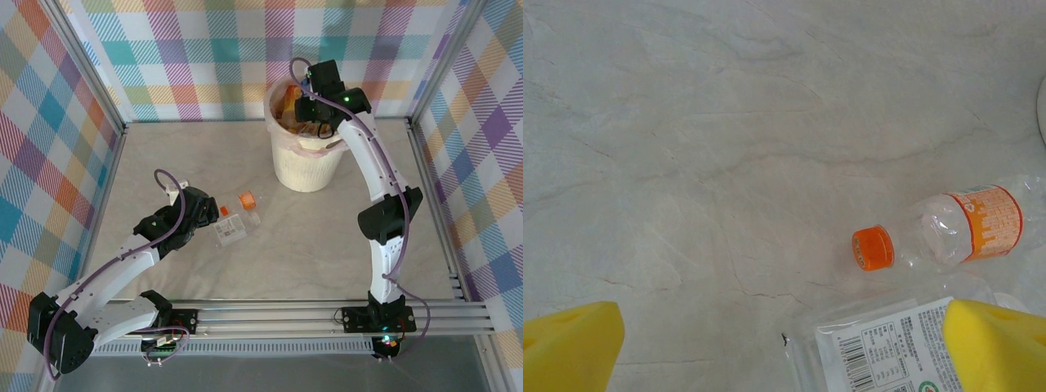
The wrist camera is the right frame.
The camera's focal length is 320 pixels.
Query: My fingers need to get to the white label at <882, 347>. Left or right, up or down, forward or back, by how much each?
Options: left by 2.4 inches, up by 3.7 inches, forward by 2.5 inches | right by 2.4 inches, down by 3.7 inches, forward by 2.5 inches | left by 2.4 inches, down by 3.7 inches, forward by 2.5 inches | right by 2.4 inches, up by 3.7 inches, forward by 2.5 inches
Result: right by 2.4 inches, down by 3.7 inches, forward by 2.5 inches
